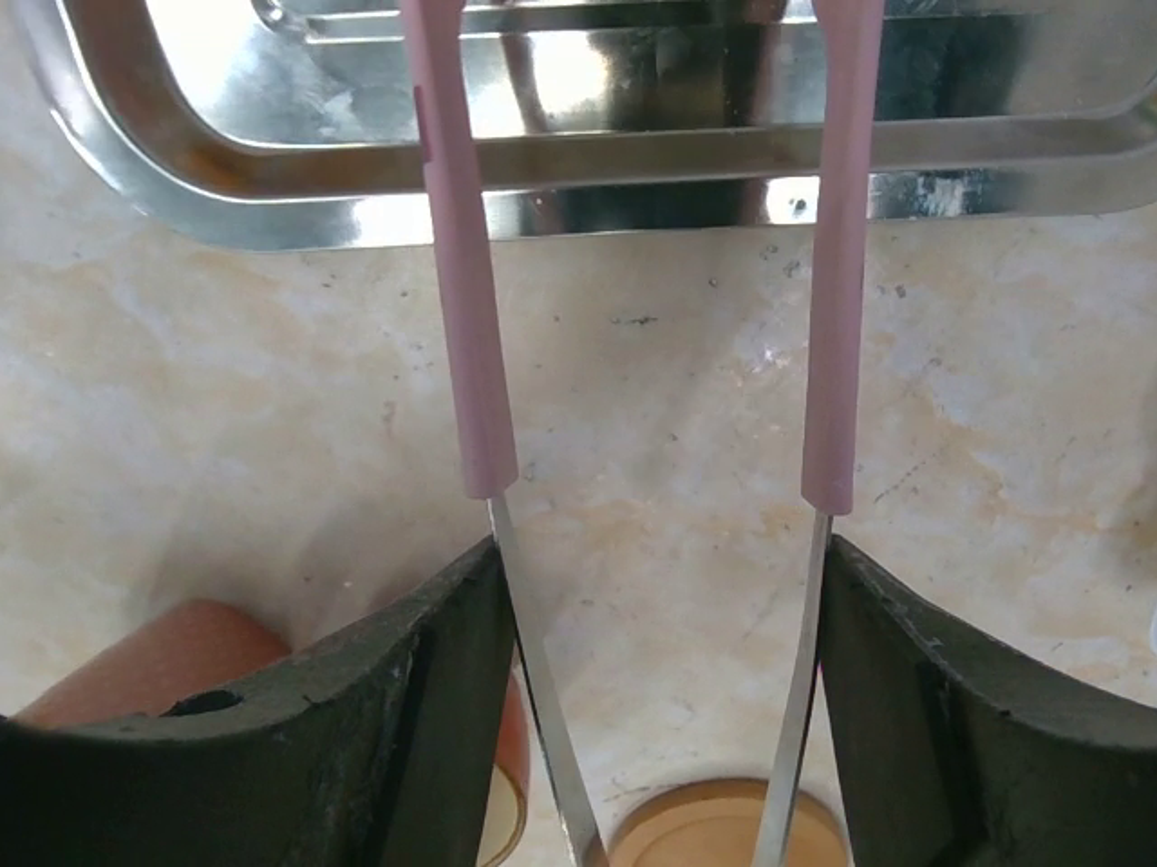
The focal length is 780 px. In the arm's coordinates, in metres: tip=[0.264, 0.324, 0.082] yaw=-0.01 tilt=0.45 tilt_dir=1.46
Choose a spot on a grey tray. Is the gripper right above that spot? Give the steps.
Grey tray: at (1067, 107)
Going straight down, the gripper lands at: (658, 416)
Gap right in the picture ~ 0.092 m
Gap up in the picture ~ 0.077 m
Picture right, in the arm's axes = (cos(yaw), sin(yaw)) = (cos(-0.01), sin(-0.01)) = (1.000, -0.010)
Picture up, in the arm's axes = (-sin(yaw), cos(yaw)) = (0.010, 1.000)
Move = gap right * picture right + gap up * picture up = 0.092 * (1.000, -0.010) + 0.077 * (0.010, 1.000) = (0.093, 0.076) m
New position = tip + move = (0.264, 0.324) + (0.093, 0.076) = (0.357, 0.400) m
Distance to move = sqrt(0.093**2 + 0.076**2) = 0.120 m
Lined up (within 0.02 m)? 0.120 >= 0.02, so no
